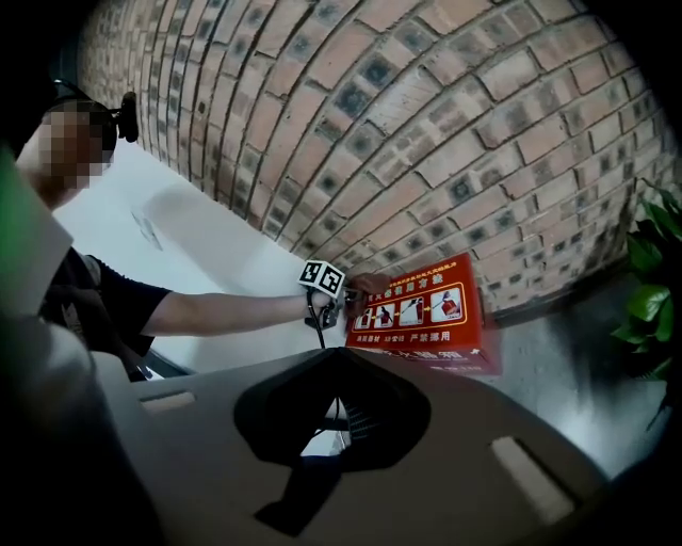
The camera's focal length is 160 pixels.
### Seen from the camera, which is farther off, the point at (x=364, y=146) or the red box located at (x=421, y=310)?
the red box located at (x=421, y=310)

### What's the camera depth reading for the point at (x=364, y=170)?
about 27.0 centimeters

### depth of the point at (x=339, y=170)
about 28.2 centimeters

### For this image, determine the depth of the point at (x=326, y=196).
about 33.6 centimeters

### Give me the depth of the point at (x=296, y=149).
about 26.5 centimeters

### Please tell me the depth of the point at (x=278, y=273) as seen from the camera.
about 51.3 centimeters

